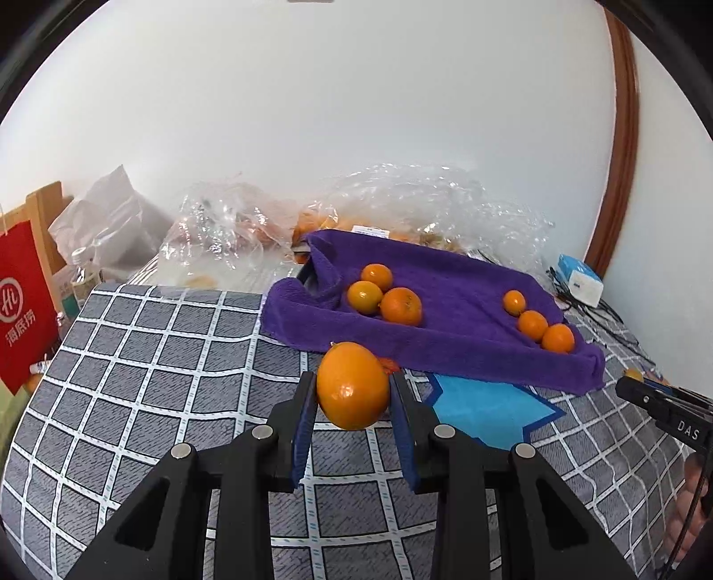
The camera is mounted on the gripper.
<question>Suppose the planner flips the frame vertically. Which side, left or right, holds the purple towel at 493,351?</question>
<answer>right</answer>
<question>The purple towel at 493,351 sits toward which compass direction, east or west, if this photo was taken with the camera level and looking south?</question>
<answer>west</answer>
